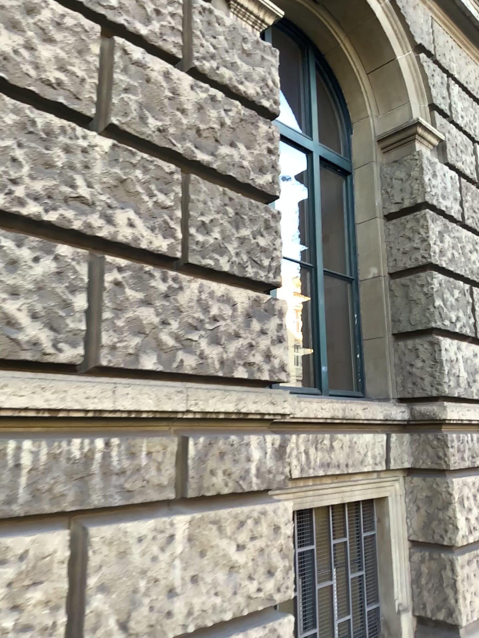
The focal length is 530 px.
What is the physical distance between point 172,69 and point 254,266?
40.4 inches

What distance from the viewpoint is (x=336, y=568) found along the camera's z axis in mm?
3512

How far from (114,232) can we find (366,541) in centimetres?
292

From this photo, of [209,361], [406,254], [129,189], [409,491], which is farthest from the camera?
[406,254]

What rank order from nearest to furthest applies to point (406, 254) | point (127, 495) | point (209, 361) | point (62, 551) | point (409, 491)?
point (62, 551) → point (127, 495) → point (209, 361) → point (409, 491) → point (406, 254)

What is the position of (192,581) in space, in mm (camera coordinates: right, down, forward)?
(-186, 1077, 2123)

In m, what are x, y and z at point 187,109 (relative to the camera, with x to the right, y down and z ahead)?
(-0.25, -0.98, 2.56)

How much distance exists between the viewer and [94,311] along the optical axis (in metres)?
2.05

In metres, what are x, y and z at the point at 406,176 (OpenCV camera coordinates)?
(1.39, -1.12, 4.38)

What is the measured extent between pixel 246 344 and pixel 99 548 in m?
1.11

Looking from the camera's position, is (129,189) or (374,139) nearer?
(129,189)

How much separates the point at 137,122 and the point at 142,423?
131 cm

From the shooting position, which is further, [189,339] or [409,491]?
[409,491]

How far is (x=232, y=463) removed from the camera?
239 cm

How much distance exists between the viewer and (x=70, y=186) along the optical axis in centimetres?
206

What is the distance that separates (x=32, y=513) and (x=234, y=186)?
1758mm

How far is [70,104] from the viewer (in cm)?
212

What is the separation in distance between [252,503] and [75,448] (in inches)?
37.9

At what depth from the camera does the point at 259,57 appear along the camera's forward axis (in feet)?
9.96

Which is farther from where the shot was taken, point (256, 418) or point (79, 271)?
point (256, 418)

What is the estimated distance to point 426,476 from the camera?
3.77 metres

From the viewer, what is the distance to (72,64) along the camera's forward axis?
2.15m

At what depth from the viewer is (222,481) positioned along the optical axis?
2.34 meters
